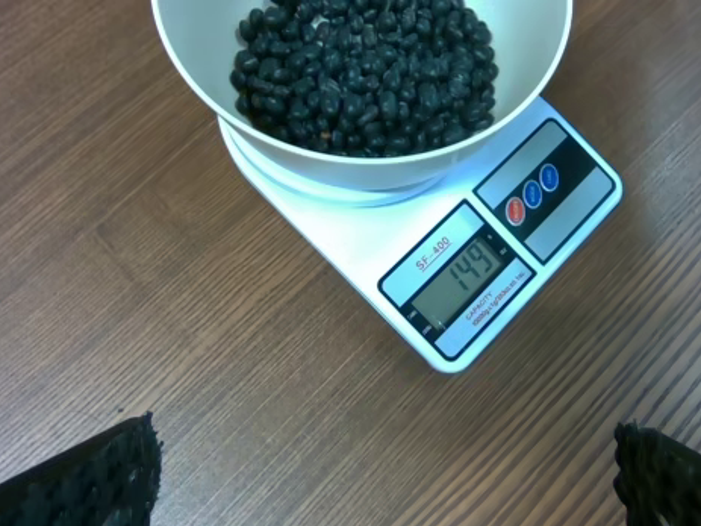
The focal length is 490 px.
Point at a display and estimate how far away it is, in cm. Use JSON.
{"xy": [453, 288], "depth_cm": 25.3}
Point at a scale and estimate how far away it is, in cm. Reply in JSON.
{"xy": [447, 247], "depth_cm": 25.6}
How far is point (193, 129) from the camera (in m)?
0.285
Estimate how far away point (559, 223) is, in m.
0.268
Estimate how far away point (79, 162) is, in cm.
27.5
